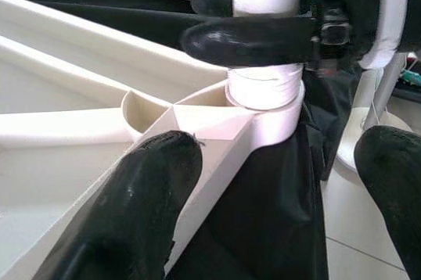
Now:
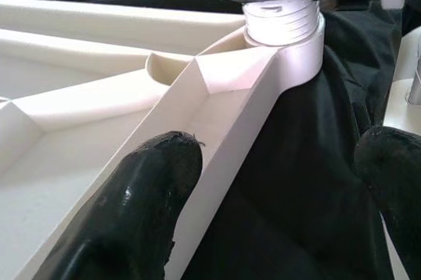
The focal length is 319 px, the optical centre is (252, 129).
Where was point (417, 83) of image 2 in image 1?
[372, 113]
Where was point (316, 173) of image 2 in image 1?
[274, 218]
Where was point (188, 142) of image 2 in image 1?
on the gripper
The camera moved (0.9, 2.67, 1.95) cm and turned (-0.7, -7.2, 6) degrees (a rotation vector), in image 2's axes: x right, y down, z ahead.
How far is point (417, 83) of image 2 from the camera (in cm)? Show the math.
Same point in image 1: (372, 113)
Lens distortion: small
Without the rotation = (372, 113) rotated by (0.7, 7.2, -6) degrees = (418, 93)
Shift in y = 93 − 83 = 10 px
Pixels from centre = 93 − 129 = -36 px
Depth = (focal length × move down − pixels from centre × move ahead) ÷ shift = (319 × 2.67 − (-36) × 1.95) ÷ 10 = (851.73 − (-70.2)) ÷ 10 = 921.93 ÷ 10 = 92.2 cm
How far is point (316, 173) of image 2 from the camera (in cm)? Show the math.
Same point in image 1: (274, 218)
Lens distortion: small
Without the rotation = (274, 218) rotated by (0.7, 7.2, -6) degrees = (324, 210)
Shift in y = 210 − 173 = 37 px
Pixels from centre = 210 − 129 = 81 px
Depth = (focal length × move down − pixels from centre × move ahead) ÷ shift = (319 × 2.67 − 81 × 1.95) ÷ 37 = (851.73 − 157.95) ÷ 37 = 693.78 ÷ 37 = 18.8 cm
